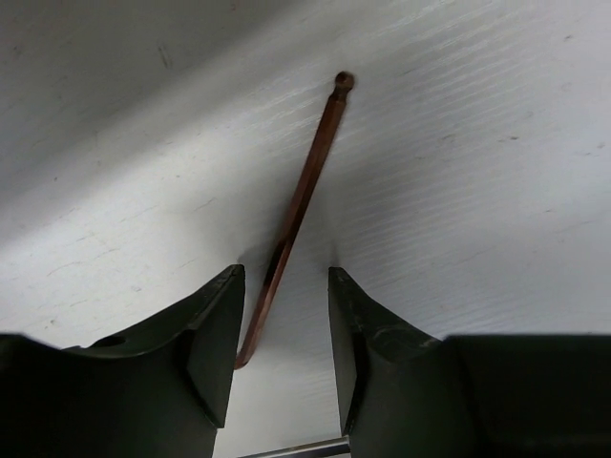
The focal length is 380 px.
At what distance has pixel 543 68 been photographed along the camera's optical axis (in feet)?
0.348

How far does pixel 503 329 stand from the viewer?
157 millimetres

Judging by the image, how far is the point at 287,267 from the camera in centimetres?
15.1

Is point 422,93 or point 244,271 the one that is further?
point 244,271

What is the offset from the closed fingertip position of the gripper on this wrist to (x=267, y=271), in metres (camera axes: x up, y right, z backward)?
(0.001, -0.007, -0.003)

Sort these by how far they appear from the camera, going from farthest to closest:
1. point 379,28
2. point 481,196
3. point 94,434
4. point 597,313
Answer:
point 597,313 > point 481,196 > point 379,28 > point 94,434

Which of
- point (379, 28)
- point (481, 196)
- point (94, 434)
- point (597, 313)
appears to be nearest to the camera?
point (94, 434)

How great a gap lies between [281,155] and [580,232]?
0.109 m

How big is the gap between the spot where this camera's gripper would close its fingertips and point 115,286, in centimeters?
7.8

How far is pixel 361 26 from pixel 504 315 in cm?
12.4

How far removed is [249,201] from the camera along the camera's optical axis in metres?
0.137

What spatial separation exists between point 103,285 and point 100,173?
56 millimetres

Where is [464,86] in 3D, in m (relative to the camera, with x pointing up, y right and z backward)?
(0.044, 0.049, -0.111)

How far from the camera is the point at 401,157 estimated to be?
0.124 m

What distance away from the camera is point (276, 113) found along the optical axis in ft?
0.394

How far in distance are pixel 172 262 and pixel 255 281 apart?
0.035 metres

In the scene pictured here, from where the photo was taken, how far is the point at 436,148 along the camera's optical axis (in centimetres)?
12.1

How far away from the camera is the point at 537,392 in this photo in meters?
0.031

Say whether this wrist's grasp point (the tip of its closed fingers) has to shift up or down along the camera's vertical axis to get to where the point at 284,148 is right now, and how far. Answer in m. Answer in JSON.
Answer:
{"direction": "up", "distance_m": 0.045}

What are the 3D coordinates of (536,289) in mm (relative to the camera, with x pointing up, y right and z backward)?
(-22, 93, -145)

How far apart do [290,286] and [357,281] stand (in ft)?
0.090

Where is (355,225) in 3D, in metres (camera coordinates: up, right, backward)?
(0.003, 0.021, -0.138)

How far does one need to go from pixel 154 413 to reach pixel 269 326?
10.8 centimetres

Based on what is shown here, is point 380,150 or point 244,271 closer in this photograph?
point 380,150

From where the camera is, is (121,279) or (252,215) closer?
(252,215)

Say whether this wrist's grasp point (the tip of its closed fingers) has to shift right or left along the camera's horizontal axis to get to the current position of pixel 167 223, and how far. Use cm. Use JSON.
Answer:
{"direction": "left", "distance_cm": 4.6}

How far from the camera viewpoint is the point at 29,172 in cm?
14.0
